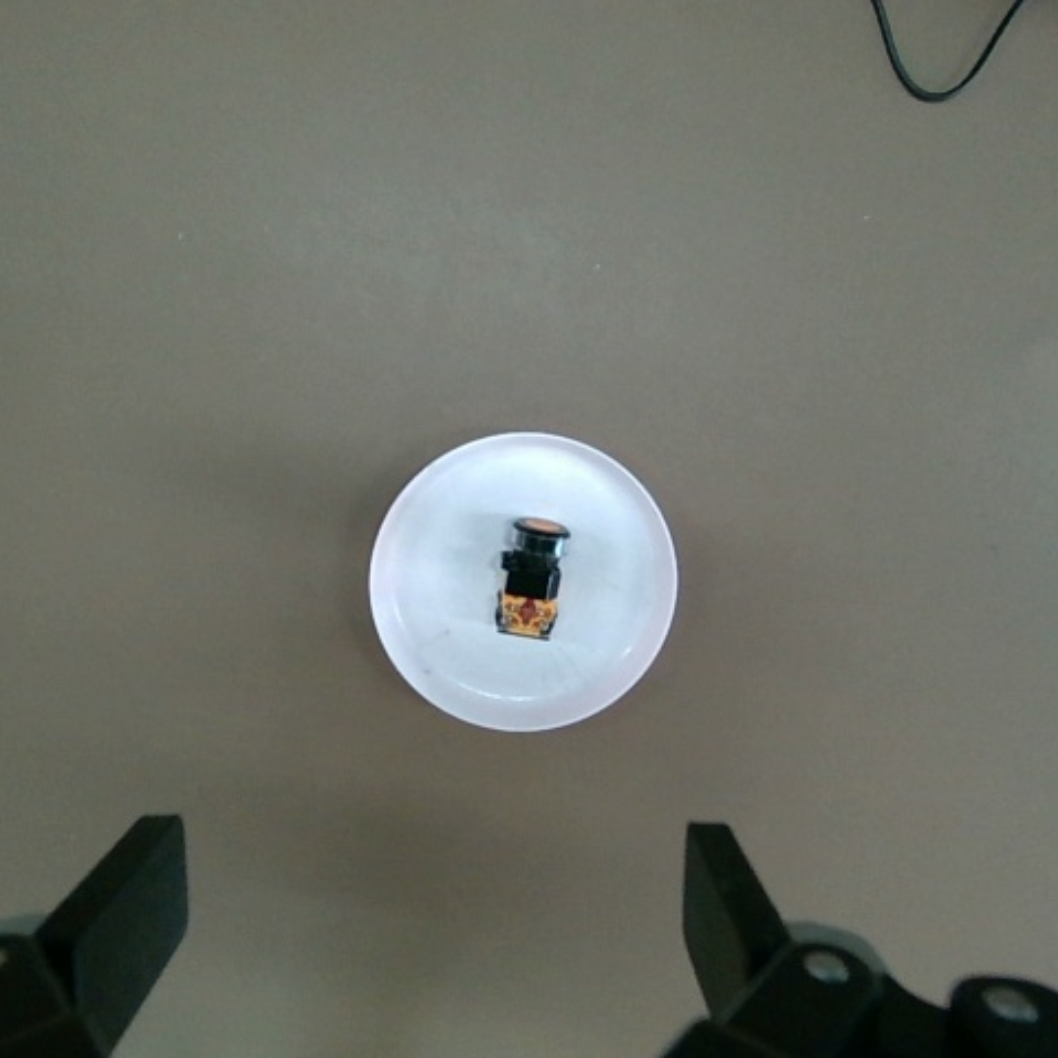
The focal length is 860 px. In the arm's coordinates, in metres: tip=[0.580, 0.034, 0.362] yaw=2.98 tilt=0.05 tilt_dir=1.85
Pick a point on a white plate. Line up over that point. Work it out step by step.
White plate: at (446, 530)
Where the gripper would land: (462, 533)
Error right in the image ≈ -0.010 m
Error up in the image ≈ 0.002 m
Image right, in the arm's axes = (cos(yaw), sin(yaw)) = (cos(2.98), sin(2.98)) = (-0.987, 0.161)
Image up, in the arm's axes = (-sin(yaw), cos(yaw)) = (-0.161, -0.987)
Move = error right * image right + error up * image up = -0.010 * (-0.987, 0.161) + 0.002 * (-0.161, -0.987) = (0.010, -0.004) m
Goal = tip + move = (0.580, 0.034) + (0.010, -0.004) = (0.590, 0.030) m
Distance to move = sqrt(0.010^2 + (-0.004)^2) = 0.011 m
Already lined up (within 0.02 m)? 0.011 < 0.02, so yes
